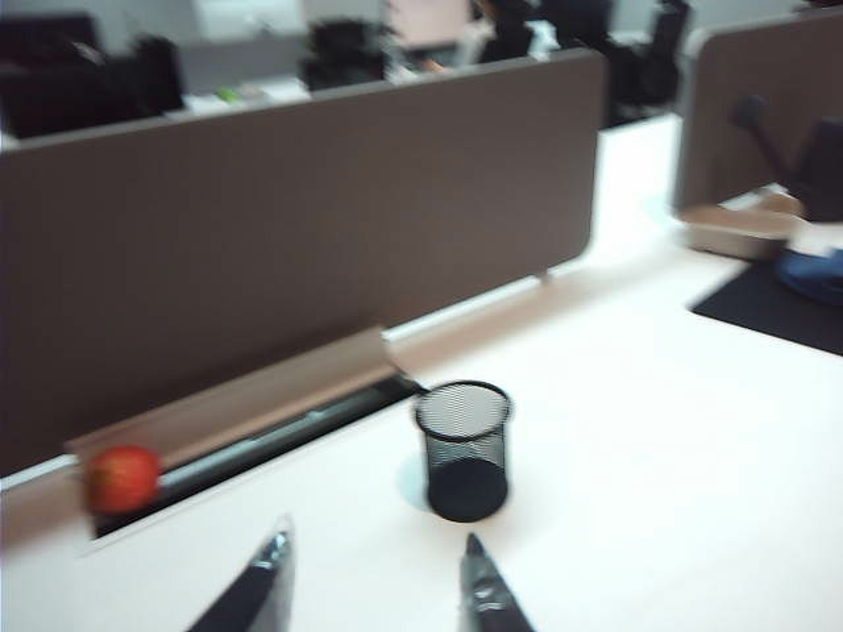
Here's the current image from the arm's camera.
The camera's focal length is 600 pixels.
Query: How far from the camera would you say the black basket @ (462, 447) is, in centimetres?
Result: Estimated at 50.5 centimetres.
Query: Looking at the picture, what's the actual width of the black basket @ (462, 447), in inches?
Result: My estimate is 2.9 inches.
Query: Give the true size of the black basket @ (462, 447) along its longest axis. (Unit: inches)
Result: Looks like 5.0 inches.
